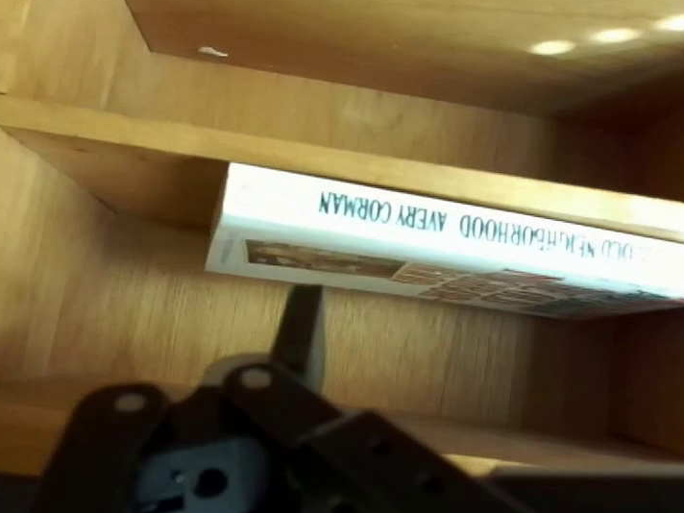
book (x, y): [488, 232]
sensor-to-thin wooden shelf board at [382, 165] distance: 216 mm
